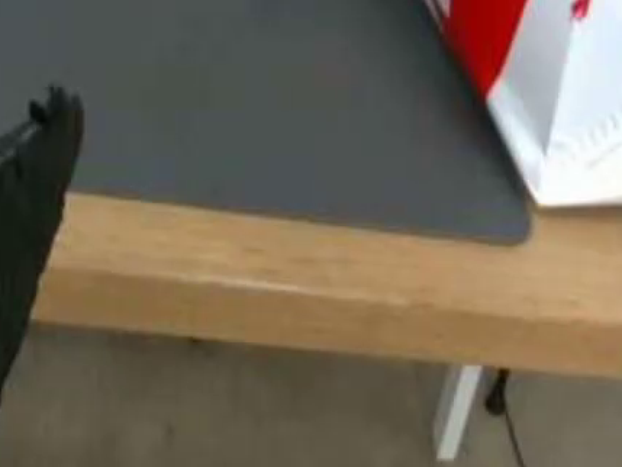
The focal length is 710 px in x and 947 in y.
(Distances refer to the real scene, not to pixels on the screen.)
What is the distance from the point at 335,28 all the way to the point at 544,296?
7.00 inches

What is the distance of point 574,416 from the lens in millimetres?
1404

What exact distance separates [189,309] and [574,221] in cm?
17.3

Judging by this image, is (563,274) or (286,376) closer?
(563,274)

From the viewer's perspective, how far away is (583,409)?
1.420 metres

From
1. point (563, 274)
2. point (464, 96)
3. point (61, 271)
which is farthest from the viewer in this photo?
point (464, 96)

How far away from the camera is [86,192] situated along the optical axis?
279mm

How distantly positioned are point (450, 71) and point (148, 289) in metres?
0.203

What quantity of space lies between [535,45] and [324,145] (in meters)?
0.099

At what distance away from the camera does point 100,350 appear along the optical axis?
1.314 meters

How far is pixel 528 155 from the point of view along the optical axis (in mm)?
303

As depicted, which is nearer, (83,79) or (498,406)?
(83,79)

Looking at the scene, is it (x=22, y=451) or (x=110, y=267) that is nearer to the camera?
(x=110, y=267)

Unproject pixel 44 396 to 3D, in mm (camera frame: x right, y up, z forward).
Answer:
(-453, -205, 1233)

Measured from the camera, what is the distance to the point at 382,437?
51.21 inches

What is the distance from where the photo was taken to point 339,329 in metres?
0.275

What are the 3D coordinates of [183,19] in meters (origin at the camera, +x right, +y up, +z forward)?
(-0.070, 0.089, 0.382)

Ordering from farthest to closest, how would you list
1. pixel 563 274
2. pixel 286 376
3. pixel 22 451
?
1. pixel 286 376
2. pixel 22 451
3. pixel 563 274

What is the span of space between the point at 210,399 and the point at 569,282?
105.7cm

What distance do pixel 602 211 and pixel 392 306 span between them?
11.9 cm

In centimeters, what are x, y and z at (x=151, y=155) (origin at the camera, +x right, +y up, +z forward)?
(-6.8, 2.6, 30.1)

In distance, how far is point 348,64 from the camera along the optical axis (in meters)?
0.375

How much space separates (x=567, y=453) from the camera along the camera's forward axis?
134.3 centimetres
